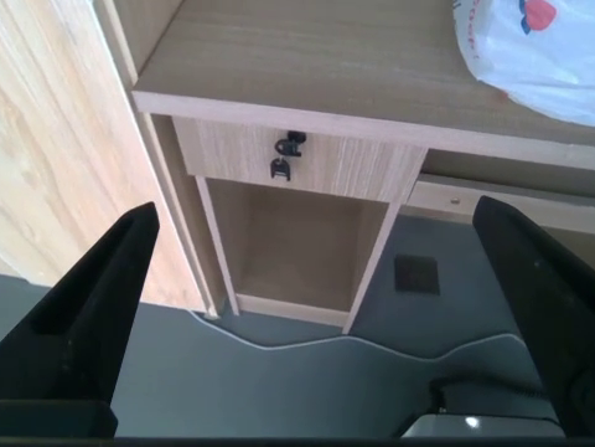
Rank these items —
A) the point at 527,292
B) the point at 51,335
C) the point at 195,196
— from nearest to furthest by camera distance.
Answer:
the point at 51,335
the point at 527,292
the point at 195,196

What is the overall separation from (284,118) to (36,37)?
23.9cm

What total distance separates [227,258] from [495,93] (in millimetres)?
486

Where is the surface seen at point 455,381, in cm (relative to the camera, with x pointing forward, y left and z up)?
(88.9, -33.9, -34.1)

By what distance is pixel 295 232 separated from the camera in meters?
0.934

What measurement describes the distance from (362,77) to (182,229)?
0.352m

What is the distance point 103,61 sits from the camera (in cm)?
37.3

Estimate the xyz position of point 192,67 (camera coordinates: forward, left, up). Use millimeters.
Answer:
(412, 107, 159)

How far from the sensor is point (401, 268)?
1.023 metres

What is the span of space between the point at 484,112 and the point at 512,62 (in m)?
0.052

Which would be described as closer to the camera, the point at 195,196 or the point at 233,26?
the point at 233,26

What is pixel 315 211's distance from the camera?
38.08 inches

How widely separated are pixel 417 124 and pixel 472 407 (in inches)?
28.54

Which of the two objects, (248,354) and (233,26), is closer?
(233,26)

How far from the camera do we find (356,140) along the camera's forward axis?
16.57 inches

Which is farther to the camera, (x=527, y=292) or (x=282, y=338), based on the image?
(x=282, y=338)

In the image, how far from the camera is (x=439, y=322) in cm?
96.2

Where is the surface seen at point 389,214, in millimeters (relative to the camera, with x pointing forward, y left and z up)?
(540, -120, 12)

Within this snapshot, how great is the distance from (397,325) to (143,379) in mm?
581

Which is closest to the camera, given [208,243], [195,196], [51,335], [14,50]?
[51,335]

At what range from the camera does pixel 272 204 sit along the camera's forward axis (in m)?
0.968

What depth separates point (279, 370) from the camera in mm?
881

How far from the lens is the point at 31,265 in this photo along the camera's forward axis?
0.851 m
